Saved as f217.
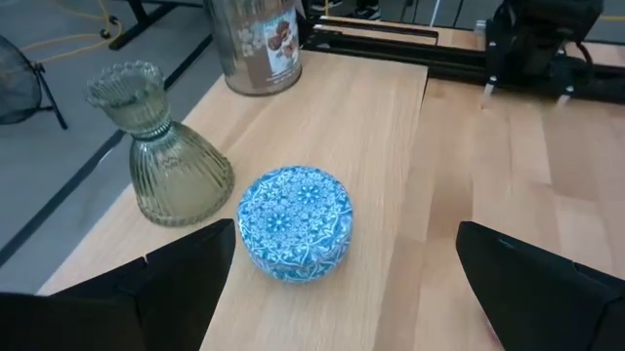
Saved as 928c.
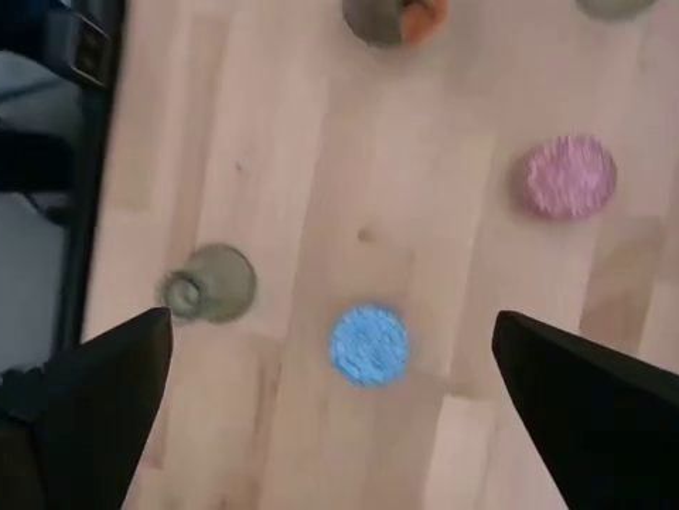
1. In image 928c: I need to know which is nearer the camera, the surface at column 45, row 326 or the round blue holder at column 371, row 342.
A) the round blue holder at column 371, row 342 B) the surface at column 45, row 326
A
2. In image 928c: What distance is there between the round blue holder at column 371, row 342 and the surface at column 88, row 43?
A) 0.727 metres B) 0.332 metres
B
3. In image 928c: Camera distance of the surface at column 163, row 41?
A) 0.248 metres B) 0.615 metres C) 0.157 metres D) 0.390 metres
D
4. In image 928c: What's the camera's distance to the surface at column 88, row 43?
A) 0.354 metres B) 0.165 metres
A
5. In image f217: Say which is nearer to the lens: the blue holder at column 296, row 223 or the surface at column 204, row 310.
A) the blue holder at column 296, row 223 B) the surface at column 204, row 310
B
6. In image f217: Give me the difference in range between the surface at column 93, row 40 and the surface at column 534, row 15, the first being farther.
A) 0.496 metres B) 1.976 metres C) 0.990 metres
B
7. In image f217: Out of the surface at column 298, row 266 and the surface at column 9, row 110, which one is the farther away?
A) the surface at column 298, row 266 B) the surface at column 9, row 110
B
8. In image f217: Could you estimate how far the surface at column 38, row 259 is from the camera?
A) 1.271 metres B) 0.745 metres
A
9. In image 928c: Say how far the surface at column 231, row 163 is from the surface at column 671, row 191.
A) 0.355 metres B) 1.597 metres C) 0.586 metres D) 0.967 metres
A
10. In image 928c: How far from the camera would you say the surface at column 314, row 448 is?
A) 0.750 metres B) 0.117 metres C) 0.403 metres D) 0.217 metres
C
